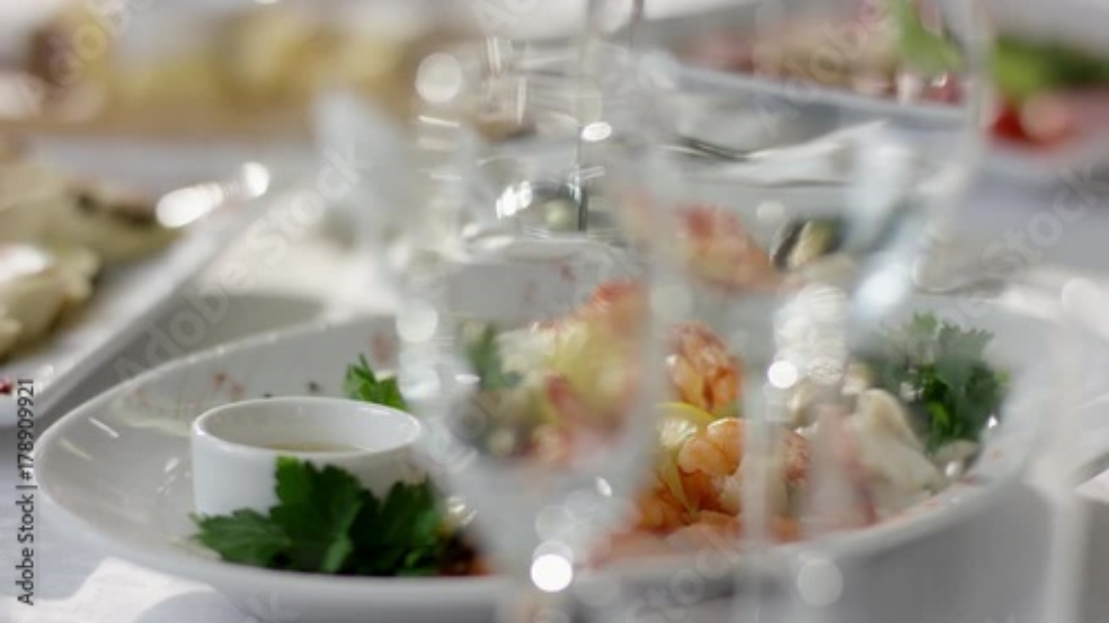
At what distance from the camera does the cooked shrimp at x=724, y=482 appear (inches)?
That's 31.1 in.
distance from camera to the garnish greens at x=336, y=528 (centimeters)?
It's about 76.7 cm away.
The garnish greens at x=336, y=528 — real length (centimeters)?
It's about 7.2 cm long.
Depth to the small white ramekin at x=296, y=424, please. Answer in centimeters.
I'd say 83.0 cm.
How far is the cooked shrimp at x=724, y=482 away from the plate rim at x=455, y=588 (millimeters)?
The distance is about 102 mm.
